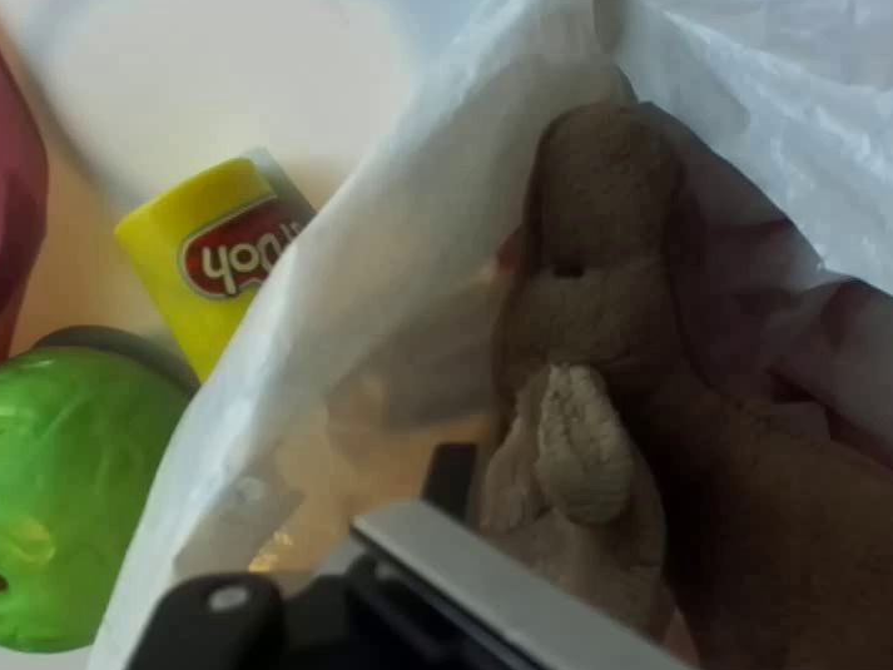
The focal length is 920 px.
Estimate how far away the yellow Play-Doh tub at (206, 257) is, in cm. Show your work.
Actual size: about 4.5 cm
Edge pixels: (153, 303), (312, 210)
Apparent size = sqrt((312 - 153)^2 + (303 - 210)^2) = 184 px
Distance from the camera = focal length * actual size / apparent size = 920 * 4.5 / 184 = 22.5 cm
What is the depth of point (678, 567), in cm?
17.3
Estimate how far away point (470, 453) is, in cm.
14.6
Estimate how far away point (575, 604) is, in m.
0.096
